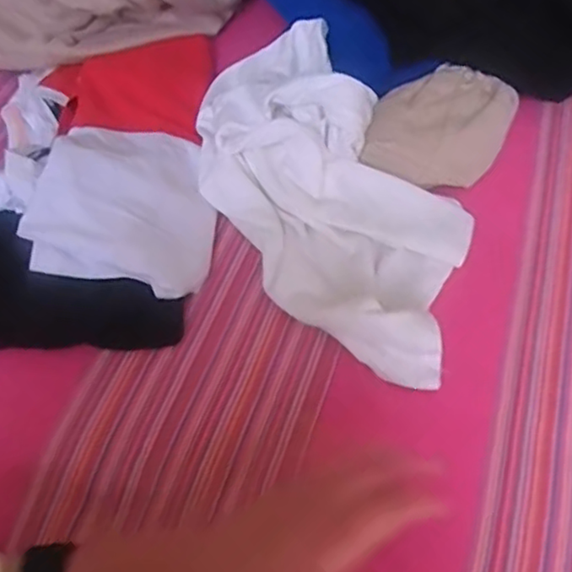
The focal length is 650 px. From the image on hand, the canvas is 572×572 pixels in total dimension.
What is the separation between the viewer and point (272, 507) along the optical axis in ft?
1.17

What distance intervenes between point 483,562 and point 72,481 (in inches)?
10.95

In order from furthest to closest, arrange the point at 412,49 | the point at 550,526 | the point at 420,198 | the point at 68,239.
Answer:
the point at 412,49
the point at 420,198
the point at 68,239
the point at 550,526

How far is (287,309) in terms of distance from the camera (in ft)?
1.68

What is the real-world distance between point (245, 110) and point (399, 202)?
0.16m

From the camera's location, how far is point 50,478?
45.9 centimetres

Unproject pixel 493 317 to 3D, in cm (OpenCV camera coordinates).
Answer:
(16.3, 2.4, 51.7)

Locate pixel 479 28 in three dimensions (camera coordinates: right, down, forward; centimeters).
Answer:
(18.7, -24.9, 61.6)

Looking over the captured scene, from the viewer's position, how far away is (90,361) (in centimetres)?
50.3

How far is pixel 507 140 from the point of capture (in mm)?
631

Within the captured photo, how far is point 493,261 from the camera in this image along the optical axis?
0.55 meters

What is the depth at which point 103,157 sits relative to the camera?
0.54 meters

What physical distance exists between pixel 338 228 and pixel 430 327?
13.6cm

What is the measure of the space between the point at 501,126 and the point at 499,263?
0.14 metres

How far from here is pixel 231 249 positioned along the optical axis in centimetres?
56.9

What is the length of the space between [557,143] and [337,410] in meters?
0.36

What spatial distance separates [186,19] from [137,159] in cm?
27.4

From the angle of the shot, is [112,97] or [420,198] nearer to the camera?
[420,198]

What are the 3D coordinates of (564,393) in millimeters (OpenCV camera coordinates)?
(201, 77, 479)

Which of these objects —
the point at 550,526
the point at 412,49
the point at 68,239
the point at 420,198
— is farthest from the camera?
the point at 412,49

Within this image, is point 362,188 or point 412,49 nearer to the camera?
point 362,188

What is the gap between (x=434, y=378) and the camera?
1.572ft

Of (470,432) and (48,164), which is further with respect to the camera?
(48,164)
